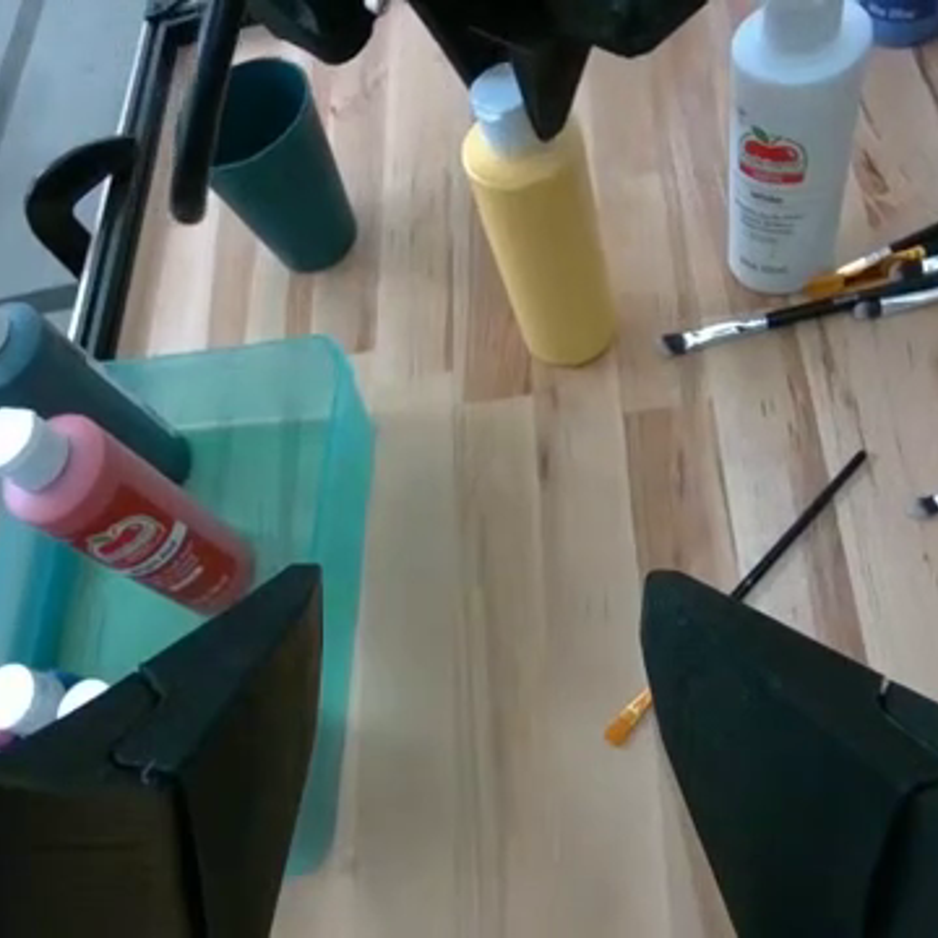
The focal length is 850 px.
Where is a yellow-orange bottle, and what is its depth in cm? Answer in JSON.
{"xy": [530, 183], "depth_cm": 32.7}
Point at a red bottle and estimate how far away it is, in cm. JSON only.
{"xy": [84, 491], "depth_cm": 33.3}
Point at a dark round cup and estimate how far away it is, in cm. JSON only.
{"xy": [277, 181], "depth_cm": 45.4}
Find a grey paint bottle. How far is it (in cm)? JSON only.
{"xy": [22, 366], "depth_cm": 37.9}
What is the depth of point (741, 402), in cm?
40.8
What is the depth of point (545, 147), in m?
0.33
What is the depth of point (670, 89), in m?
0.50
